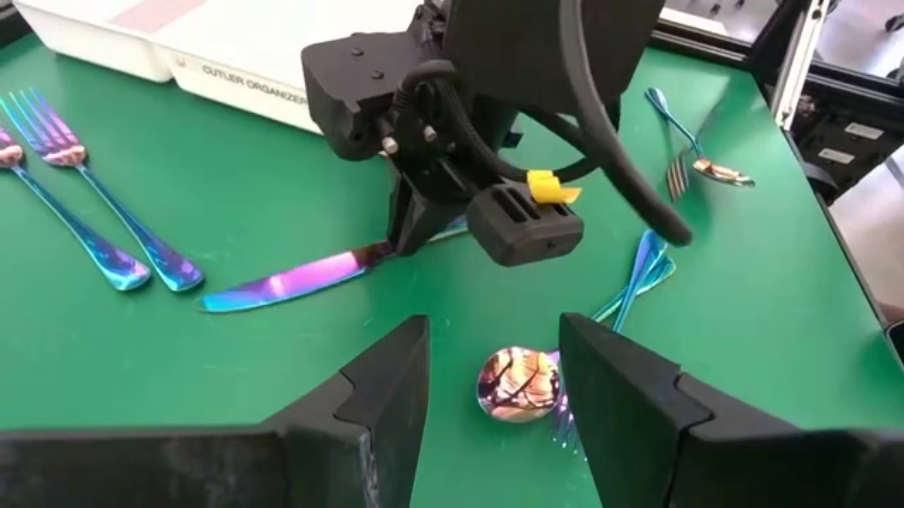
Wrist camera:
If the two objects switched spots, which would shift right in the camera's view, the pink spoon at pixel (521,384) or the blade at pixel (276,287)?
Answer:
the blade
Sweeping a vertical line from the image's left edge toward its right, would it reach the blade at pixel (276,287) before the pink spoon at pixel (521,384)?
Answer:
yes
